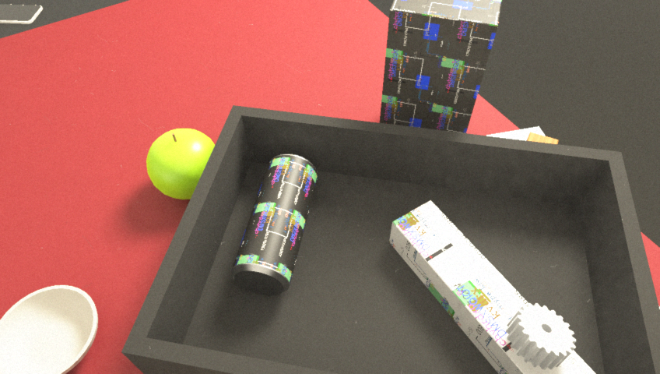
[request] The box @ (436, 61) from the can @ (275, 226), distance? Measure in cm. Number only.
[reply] 21.4
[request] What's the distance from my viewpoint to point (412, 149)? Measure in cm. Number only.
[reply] 48.2
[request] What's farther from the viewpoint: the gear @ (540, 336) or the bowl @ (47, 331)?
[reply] bowl
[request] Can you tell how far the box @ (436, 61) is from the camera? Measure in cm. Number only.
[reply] 45.4
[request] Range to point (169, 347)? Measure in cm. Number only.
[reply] 34.4
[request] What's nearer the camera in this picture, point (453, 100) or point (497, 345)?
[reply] point (497, 345)
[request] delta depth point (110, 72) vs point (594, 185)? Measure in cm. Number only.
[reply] 18.3
